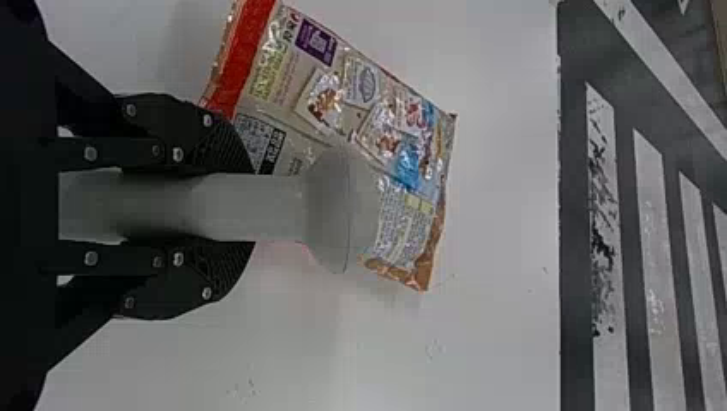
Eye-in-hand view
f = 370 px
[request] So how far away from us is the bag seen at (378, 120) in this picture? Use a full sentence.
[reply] From the look of it, the bag seen at (378, 120) is 0.287 m from the camera.
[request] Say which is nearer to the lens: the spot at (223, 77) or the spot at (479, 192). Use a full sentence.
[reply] Between the spot at (479, 192) and the spot at (223, 77), the nearer to the camera turns out to be the spot at (223, 77).
